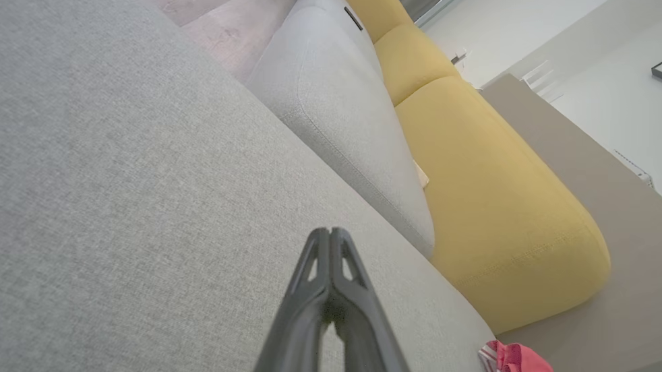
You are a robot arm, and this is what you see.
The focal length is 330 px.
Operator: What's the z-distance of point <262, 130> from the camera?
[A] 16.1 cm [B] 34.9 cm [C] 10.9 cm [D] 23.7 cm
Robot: B
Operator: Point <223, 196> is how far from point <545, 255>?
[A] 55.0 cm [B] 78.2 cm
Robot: B
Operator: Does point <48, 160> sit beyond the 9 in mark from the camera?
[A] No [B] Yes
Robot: A
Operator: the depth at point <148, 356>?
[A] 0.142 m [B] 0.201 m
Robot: A
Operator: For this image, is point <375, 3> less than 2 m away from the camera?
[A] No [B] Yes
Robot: A
